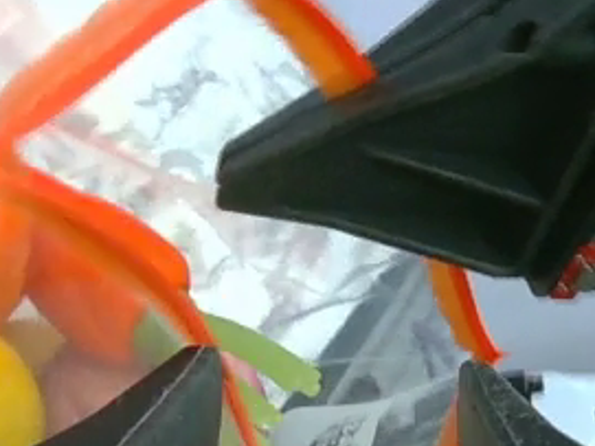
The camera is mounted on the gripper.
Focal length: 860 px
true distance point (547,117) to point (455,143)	22 mm
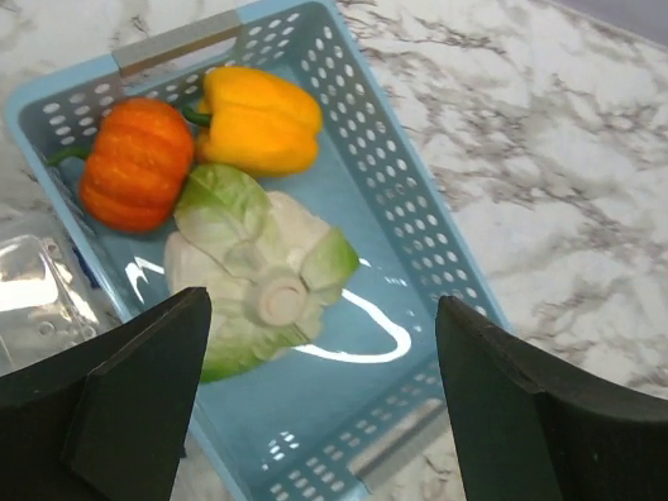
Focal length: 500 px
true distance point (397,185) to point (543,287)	200 mm
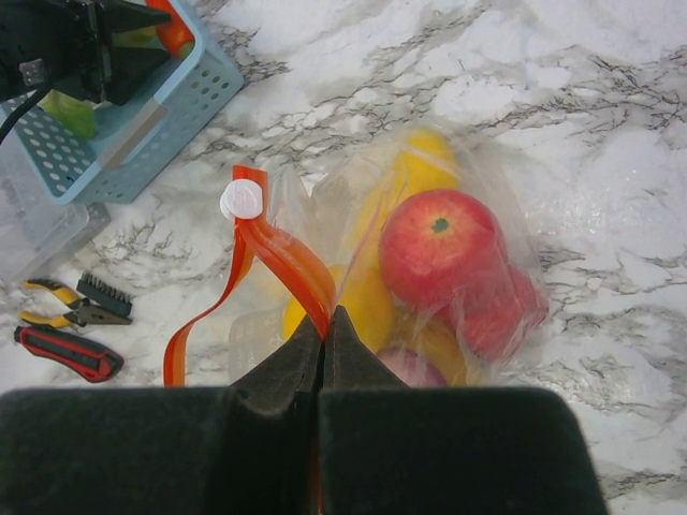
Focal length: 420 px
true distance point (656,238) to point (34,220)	595 mm
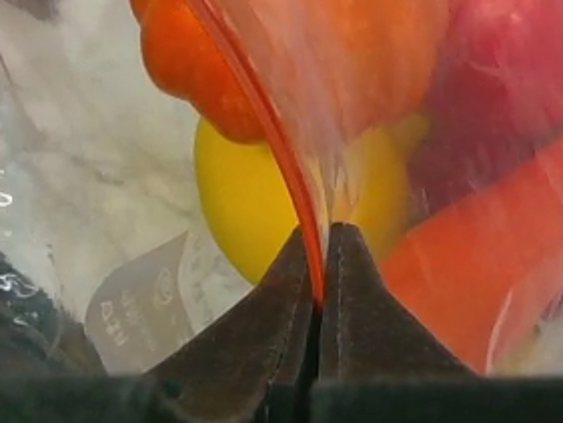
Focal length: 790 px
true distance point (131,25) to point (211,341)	312 mm
